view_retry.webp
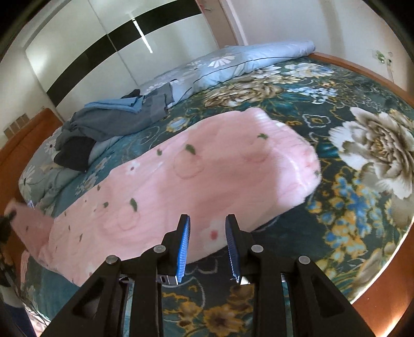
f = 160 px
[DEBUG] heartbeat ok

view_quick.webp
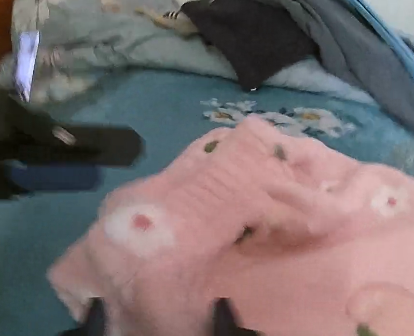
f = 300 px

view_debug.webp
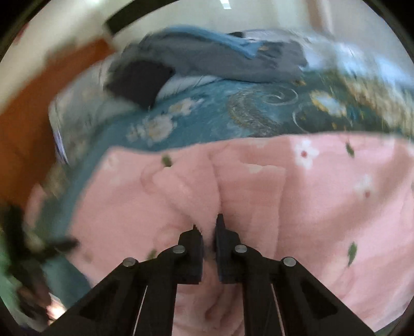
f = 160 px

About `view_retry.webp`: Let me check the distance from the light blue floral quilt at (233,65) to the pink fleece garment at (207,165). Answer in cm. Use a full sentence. The vector from the light blue floral quilt at (233,65) to the pink fleece garment at (207,165) has a length of 49.3 centimetres.
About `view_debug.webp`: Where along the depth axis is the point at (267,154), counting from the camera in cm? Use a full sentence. Seen from the camera, the point at (267,154) lies at a depth of 14.7 centimetres.
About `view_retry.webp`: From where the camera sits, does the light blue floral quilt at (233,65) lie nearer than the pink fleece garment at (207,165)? no
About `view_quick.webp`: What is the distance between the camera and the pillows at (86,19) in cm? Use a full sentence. The picture puts the pillows at (86,19) at a depth of 61.0 centimetres.
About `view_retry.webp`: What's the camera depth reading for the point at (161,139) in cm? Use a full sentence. The estimated depth of the point at (161,139) from the camera is 38.1 centimetres.
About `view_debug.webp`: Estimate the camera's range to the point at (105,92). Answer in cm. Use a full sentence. The camera sees the point at (105,92) at a depth of 45.5 centimetres.
